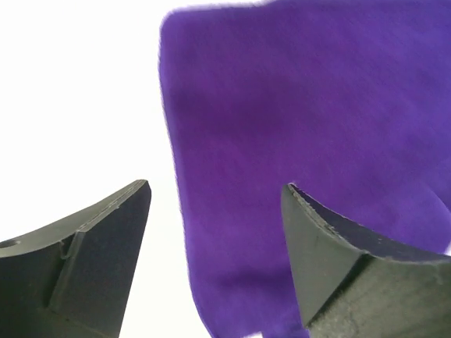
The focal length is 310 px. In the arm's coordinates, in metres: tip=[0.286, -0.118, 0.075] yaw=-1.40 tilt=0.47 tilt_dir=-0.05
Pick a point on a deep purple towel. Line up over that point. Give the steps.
Deep purple towel: at (339, 95)
Going straight down, the gripper lands at: (208, 143)
Error right in the picture ≈ 0.084 m
Error up in the picture ≈ 0.031 m
Picture right, in the arm's axes = (cos(yaw), sin(yaw)) = (cos(-1.40), sin(-1.40)) = (0.170, -0.985)
Picture up, in the arm's axes = (-sin(yaw), cos(yaw)) = (0.985, 0.170)
Move = error right × picture right + error up × picture up = 0.084 × (0.170, -0.985) + 0.031 × (0.985, 0.170) = (0.045, -0.077) m
New position = tip + move = (0.286, -0.118) + (0.045, -0.077) = (0.331, -0.195) m
Length of the move = √(0.045² + (-0.077)²) = 0.089 m
Lined up before moving (within 0.02 m)? 0.089 ≥ 0.02, so no
